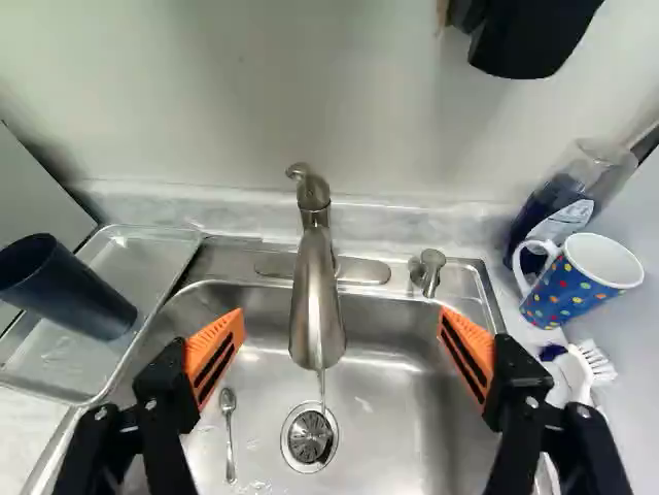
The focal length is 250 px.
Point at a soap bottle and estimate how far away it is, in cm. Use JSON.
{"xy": [560, 210], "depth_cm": 32.4}
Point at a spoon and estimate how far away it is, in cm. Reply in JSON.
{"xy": [230, 432], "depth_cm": 47.1}
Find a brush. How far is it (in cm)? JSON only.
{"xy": [595, 363], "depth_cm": 30.9}
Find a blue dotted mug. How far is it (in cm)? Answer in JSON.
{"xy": [580, 284], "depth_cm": 29.9}
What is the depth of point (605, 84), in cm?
29.8
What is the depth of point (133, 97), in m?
0.37
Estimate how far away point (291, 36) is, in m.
0.29
